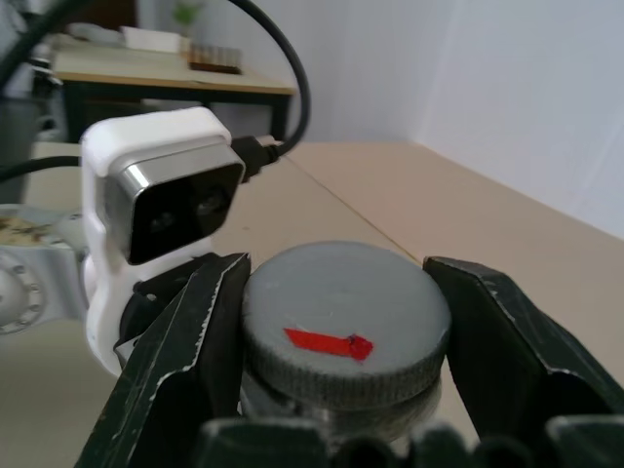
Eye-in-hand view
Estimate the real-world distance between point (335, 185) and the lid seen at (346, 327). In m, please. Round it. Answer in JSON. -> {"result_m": 0.56}
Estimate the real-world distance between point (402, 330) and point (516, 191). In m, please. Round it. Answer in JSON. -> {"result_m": 0.78}
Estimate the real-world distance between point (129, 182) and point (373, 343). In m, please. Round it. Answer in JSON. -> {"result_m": 0.08}
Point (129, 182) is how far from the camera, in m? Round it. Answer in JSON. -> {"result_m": 0.11}
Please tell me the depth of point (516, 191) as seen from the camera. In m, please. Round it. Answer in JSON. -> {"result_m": 0.74}
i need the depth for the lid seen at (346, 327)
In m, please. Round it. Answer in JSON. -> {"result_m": 0.08}
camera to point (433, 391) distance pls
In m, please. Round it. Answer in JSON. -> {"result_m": 0.08}
